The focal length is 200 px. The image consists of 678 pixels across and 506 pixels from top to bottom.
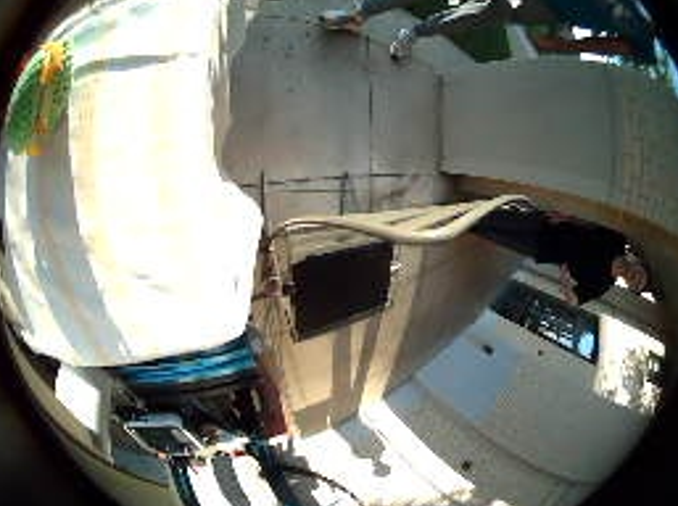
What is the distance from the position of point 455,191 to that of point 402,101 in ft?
2.976

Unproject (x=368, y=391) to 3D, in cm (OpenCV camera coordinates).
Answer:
(31.8, 161.9, 206.7)

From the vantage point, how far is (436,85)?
3.240 feet

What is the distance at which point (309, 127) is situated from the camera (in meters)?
0.756

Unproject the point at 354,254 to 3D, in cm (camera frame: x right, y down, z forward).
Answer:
(4.5, 0.6, 57.2)

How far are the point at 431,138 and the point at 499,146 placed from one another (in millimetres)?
472

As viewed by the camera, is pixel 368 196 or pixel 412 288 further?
pixel 412 288

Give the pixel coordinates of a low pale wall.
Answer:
(565,122)

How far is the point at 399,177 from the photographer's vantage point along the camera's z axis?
112.7 cm

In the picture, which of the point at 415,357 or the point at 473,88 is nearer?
the point at 473,88

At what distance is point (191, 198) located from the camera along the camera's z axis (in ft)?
0.338

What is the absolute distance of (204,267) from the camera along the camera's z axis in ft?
0.403

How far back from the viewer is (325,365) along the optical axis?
1479 millimetres

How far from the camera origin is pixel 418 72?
88.2 cm

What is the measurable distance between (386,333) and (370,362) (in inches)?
14.05

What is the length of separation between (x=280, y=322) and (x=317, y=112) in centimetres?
113.7

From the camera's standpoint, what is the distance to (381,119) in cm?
90.7

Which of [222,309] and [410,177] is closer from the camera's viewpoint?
[222,309]
